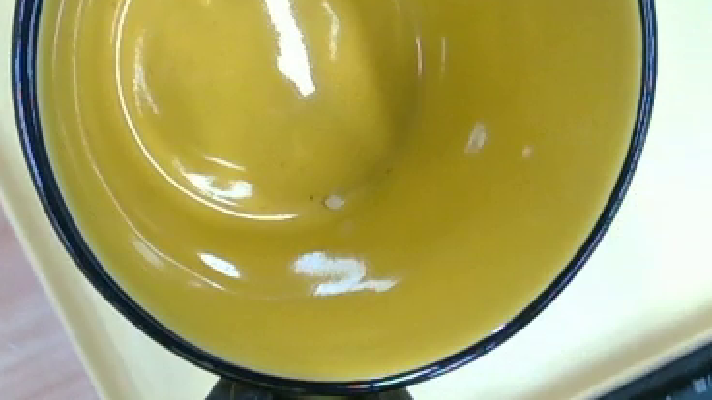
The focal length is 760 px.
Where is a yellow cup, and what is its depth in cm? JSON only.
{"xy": [335, 95], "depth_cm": 13.4}
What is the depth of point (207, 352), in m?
0.102
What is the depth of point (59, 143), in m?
0.098
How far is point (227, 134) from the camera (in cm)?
13.1
